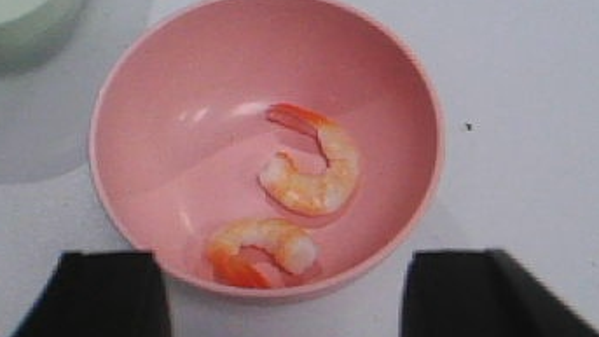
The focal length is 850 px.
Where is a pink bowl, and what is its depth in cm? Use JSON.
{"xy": [184, 135], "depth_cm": 36.6}
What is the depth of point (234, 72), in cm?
37.4
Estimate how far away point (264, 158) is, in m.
0.367
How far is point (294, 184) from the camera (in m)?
0.354
